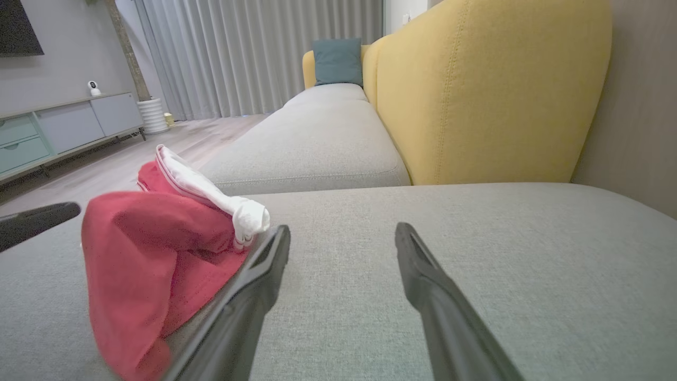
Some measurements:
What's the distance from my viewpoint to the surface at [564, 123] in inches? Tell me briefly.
18.2 in from the camera.
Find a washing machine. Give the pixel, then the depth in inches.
There isn't a washing machine in this view.
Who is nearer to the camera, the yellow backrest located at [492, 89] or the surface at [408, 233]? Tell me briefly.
The surface at [408, 233], it seems.
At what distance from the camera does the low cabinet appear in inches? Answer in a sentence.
It's roughly 73.1 in from the lens.
